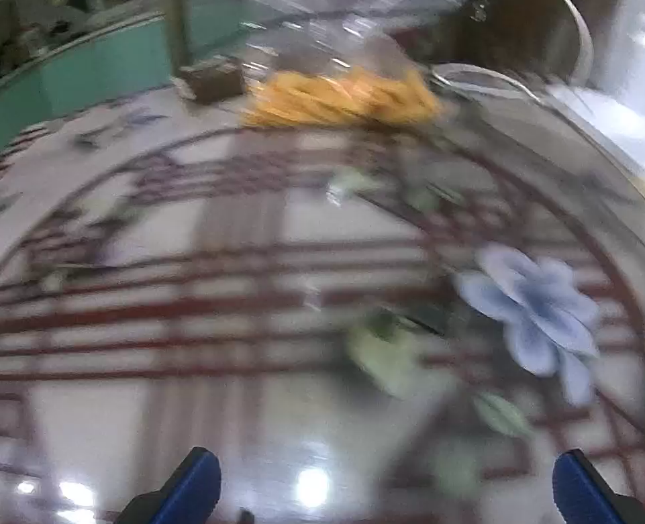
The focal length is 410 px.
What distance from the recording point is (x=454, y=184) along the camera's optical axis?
258 mm

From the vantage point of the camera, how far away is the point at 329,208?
9.56 inches

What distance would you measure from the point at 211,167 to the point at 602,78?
1.818 feet

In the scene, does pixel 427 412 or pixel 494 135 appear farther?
pixel 494 135

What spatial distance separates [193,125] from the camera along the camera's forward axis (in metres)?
0.372

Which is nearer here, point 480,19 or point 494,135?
point 494,135

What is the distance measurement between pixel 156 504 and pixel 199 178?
24.4 cm

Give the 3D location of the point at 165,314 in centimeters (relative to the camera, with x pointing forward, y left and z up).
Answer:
(19.1, 7.7, -2.3)

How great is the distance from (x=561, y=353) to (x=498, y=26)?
771 millimetres

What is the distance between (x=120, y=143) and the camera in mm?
370

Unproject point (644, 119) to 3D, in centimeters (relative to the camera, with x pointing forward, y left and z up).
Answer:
(32.2, -32.6, 17.3)

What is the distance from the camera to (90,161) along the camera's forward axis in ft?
1.162

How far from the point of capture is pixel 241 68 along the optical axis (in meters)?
0.405

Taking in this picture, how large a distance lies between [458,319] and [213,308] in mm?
113

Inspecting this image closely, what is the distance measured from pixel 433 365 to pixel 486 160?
0.620ft

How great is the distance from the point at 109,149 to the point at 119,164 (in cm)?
5.3

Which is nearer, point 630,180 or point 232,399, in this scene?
point 232,399

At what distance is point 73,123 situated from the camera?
1.548 ft

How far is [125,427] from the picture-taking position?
5.77 inches

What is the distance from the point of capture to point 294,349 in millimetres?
169

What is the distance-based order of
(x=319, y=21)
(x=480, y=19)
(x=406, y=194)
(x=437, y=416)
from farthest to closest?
(x=480, y=19) > (x=319, y=21) > (x=406, y=194) > (x=437, y=416)

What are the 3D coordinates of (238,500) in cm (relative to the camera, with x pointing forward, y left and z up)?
(12.3, 3.2, -7.9)

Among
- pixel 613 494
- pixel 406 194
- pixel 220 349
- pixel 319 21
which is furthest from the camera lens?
pixel 319 21
